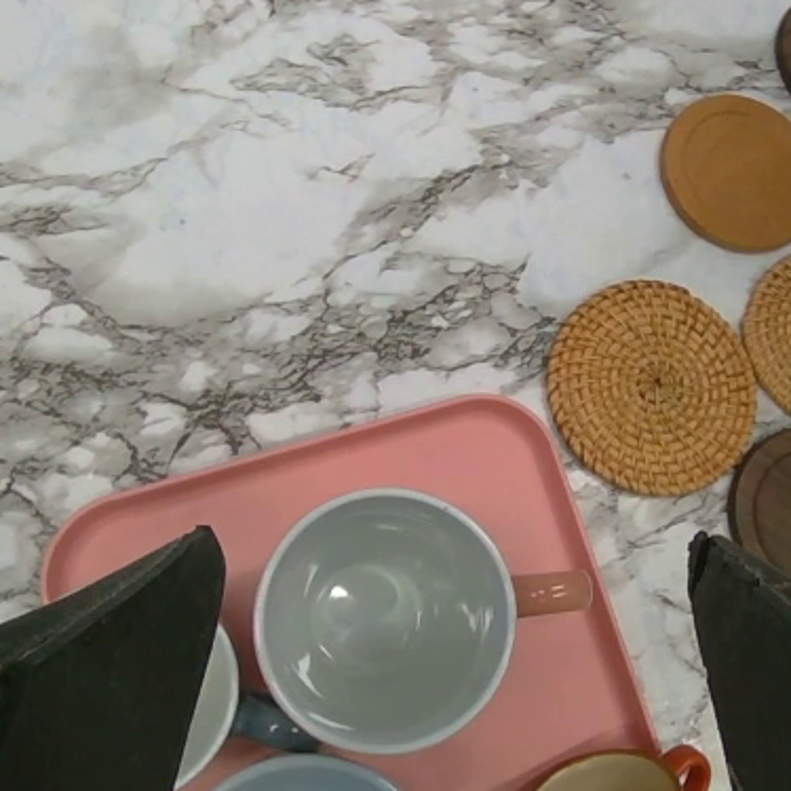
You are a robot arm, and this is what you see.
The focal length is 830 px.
Question: will need to grip the pink-handled cup, how wide is it
Reply in plain English.
Answer: roughly 3.2 inches

Question: camera to the pink tray distance pls
Reply in plain English.
Answer: Looks like 14.9 inches.

